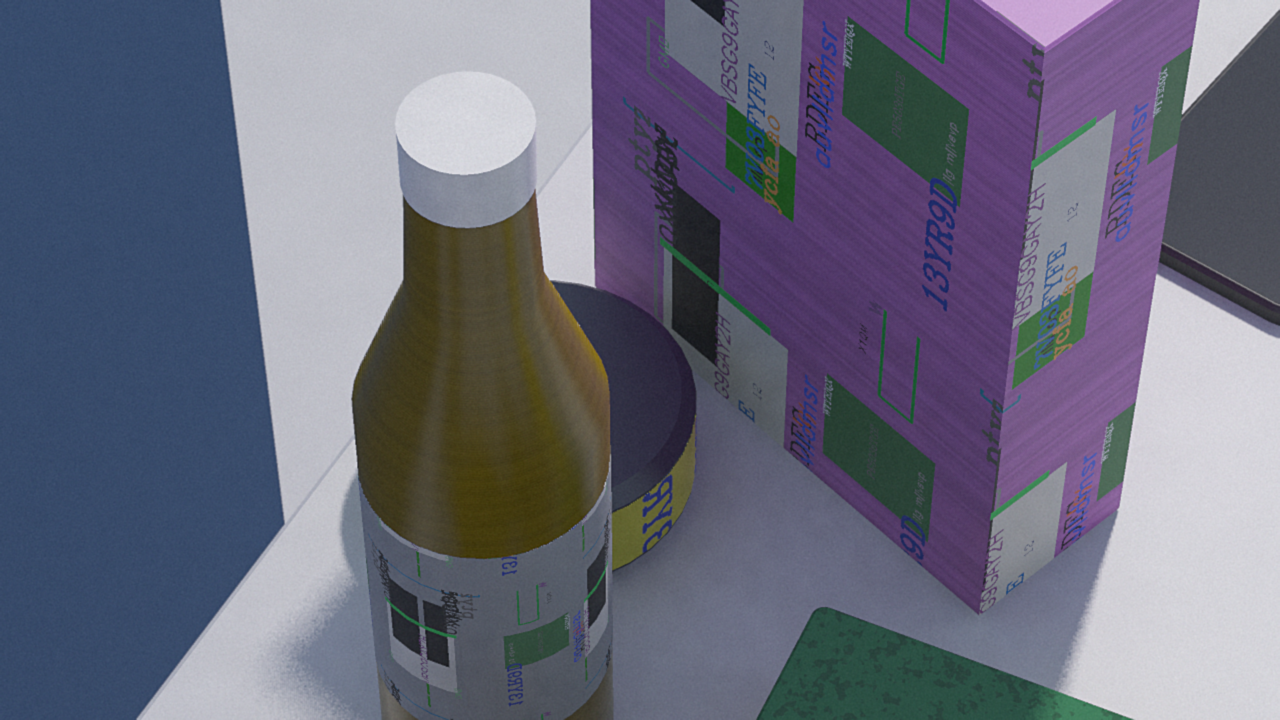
The distance from the camera to the bottle located at (483, 437) is 85.4 cm.
The distance of the point at (517, 649) from the bottle located at (483, 437) is about 7.6 cm.
The estimated depth of the point at (1001, 677) from the camera is 95.3 cm.
Looking at the point at (517, 649) and the point at (1265, 296), the one further back is the point at (1265, 296).
